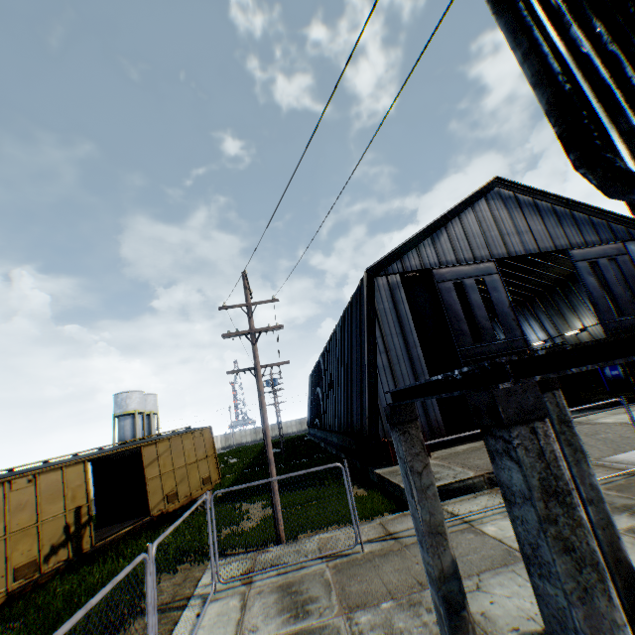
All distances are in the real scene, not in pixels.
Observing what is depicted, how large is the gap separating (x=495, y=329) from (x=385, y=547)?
41.7 metres

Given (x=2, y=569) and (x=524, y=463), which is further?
(x=2, y=569)

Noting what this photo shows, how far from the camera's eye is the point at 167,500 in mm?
15203

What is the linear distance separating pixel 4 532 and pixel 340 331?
71.9ft

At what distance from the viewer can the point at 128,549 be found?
37.9 ft

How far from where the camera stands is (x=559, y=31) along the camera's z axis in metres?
2.15

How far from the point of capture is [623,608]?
3713 mm

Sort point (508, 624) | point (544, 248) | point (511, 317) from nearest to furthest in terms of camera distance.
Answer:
point (508, 624) → point (511, 317) → point (544, 248)

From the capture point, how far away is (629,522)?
275 inches

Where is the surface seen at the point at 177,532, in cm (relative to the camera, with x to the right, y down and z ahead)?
(-556, 850, 1257)

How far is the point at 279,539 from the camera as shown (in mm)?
10172

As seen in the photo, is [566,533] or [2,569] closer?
[566,533]

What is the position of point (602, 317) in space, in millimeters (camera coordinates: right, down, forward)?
(18586, -32, 20688)

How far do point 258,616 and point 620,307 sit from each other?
26708 mm

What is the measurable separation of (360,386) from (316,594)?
12.7 meters

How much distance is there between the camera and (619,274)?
22062 millimetres

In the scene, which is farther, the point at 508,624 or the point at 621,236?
the point at 621,236

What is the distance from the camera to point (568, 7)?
7.41 ft

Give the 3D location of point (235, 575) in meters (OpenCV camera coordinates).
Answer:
(-2.15, 6.77, 8.32)

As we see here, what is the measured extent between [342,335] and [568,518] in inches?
990

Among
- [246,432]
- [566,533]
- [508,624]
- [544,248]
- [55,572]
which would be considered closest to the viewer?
[566,533]

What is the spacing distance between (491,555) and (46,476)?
46.0 ft

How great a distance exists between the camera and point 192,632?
5.91m
